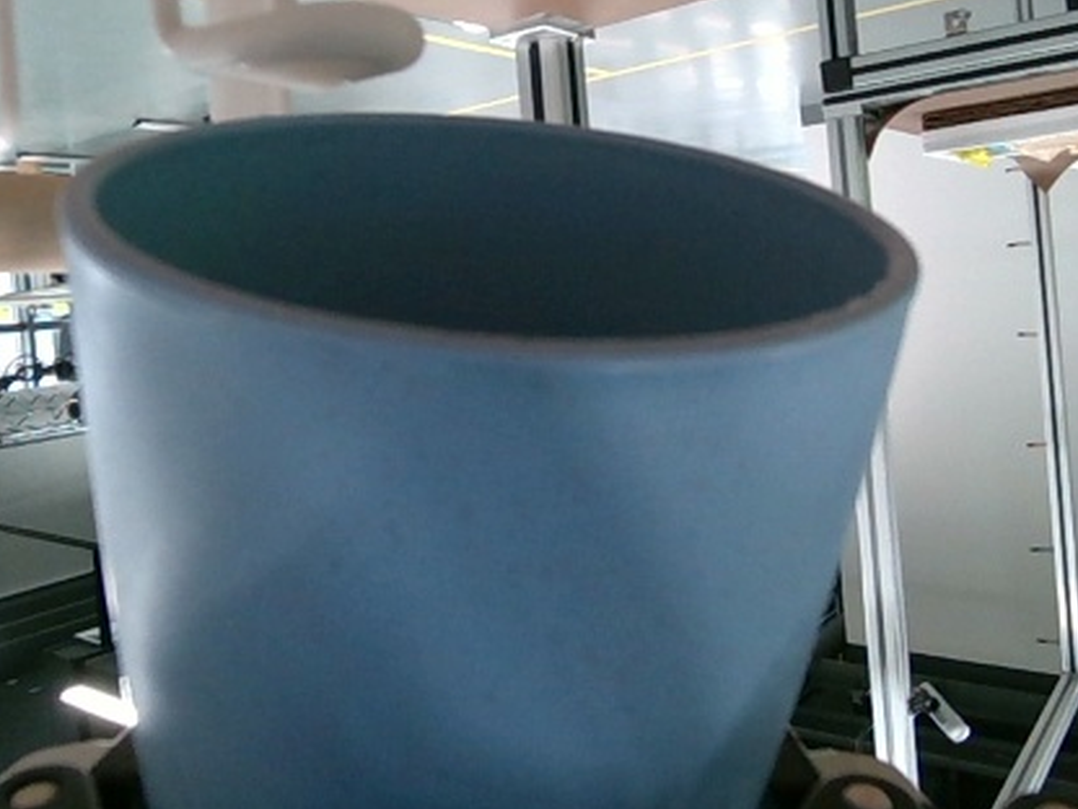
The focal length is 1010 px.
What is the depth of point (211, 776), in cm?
9.0
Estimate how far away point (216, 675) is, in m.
0.085
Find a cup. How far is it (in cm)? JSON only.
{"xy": [480, 514], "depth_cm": 7.4}
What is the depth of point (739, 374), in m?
0.074
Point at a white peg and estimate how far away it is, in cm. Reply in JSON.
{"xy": [286, 45], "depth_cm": 10.9}
